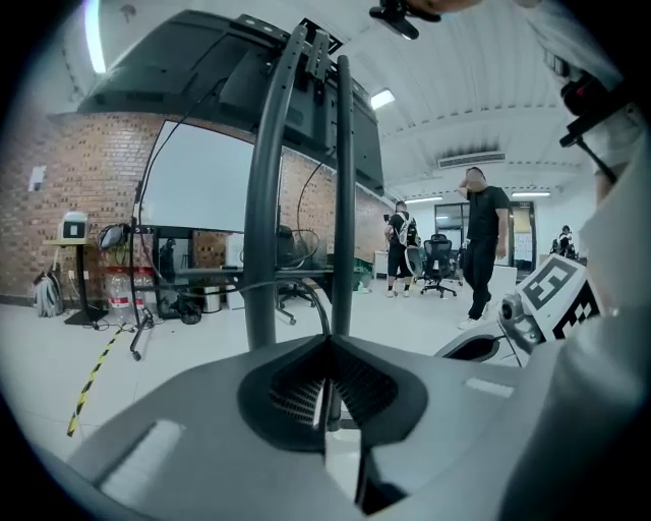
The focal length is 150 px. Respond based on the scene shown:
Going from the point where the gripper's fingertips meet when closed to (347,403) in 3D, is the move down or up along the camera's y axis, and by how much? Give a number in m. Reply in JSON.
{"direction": "down", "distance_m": 0.037}

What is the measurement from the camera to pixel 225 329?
1.104 meters

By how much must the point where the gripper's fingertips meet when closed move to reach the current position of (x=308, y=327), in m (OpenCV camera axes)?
(-0.155, 0.541, 1.198)

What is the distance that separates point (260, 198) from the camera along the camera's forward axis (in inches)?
8.37

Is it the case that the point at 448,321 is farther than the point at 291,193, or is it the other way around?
the point at 291,193

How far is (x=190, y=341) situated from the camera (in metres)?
0.830

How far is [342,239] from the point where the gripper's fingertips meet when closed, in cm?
26.7

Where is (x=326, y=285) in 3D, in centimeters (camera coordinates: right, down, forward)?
(0.2, 6.6, 41.0)

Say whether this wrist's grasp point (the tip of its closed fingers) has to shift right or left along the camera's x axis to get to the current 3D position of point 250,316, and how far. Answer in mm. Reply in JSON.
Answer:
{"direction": "left", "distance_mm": 125}

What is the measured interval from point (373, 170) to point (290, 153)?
2.278 meters

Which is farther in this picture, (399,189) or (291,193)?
(399,189)

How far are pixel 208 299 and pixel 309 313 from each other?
3.595 ft

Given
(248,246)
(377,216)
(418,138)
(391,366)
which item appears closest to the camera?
(391,366)

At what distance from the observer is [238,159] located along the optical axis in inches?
43.78

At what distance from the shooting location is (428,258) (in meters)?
2.480

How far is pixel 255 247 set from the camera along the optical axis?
21.5 cm

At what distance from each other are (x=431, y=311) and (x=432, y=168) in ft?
10.437

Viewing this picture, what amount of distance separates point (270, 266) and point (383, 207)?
5.128 m

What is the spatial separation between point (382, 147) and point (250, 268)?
3250 millimetres

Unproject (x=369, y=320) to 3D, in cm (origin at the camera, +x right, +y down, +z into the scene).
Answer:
(45.7, 60.6, 148.3)

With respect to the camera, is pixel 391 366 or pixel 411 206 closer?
pixel 391 366

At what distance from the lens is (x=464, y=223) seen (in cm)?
388.3

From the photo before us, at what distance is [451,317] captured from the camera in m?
1.402

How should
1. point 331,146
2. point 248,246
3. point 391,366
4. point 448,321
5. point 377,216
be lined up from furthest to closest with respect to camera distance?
point 377,216 → point 448,321 → point 331,146 → point 248,246 → point 391,366

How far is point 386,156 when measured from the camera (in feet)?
9.205

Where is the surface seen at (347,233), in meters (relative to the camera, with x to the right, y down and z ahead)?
(0.052, -0.065, 0.353)

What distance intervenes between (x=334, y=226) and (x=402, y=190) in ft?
10.275
